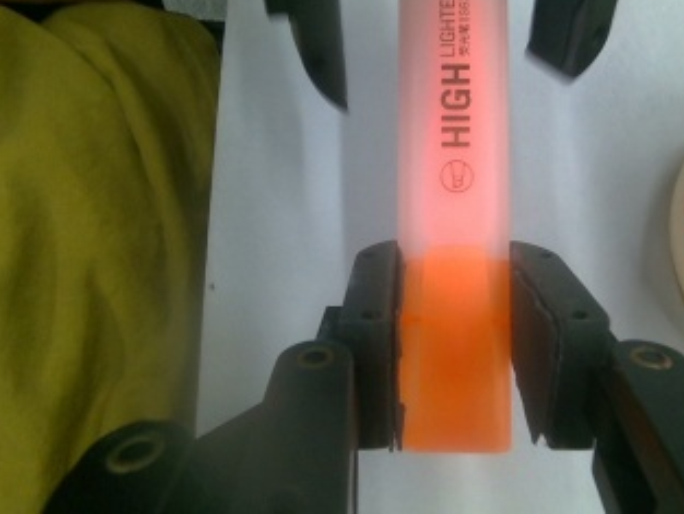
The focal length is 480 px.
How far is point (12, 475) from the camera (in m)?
0.185
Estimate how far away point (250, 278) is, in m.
0.147
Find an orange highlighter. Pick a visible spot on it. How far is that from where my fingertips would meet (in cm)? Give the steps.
Where the fingertips would meet: at (447, 278), depth ~ 11.2 cm
Orange highlighter: at (453, 366), depth ~ 7.9 cm
Forward = object depth - fingertip depth = 7.9 - 11.2 = -3.3 cm
Right of the fingertips ~ -0.2 cm
Down from the fingertips ~ 1.3 cm
Distance = sqrt(forward**2 + right**2 + down**2) = sqrt((-3.3)**2 + (-0.2)**2 + 1.3**2) = 3.6 cm
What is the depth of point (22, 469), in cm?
18.5
